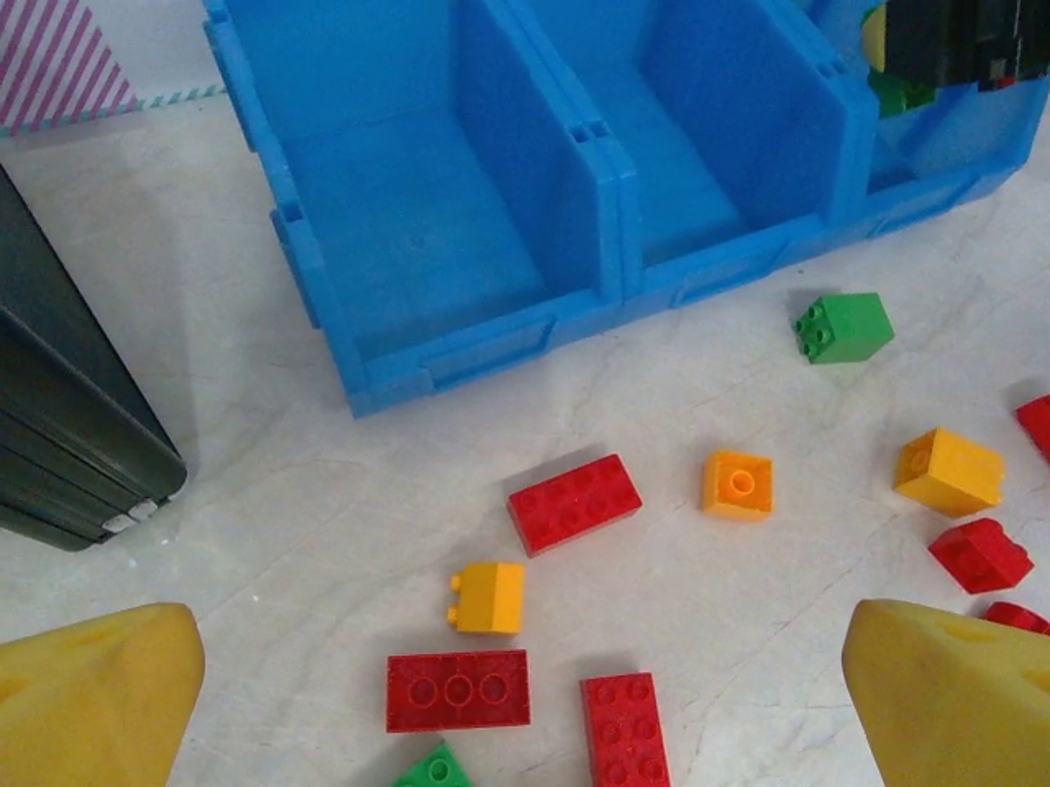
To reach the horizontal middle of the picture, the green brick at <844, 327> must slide left.
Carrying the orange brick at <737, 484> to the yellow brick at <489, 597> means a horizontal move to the left in the frame.
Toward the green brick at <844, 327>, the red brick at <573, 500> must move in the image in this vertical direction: up.
